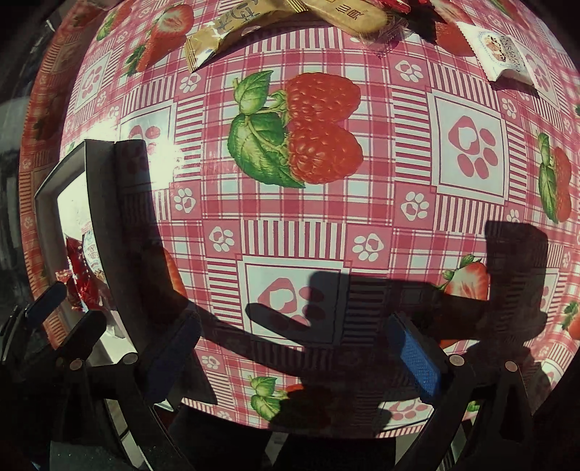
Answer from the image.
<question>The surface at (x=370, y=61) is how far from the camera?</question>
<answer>Maybe 11.1 centimeters.</answer>
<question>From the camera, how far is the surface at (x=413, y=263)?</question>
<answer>The depth is 14.6 centimeters.</answer>
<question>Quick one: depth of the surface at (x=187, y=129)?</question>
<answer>Around 14.8 centimeters.</answer>
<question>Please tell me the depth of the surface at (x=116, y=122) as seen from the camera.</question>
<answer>Close to 15.4 centimeters.</answer>
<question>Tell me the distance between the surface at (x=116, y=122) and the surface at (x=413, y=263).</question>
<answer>Around 30.6 centimeters.</answer>
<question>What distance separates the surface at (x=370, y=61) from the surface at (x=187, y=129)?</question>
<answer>Approximately 14.7 centimeters.</answer>
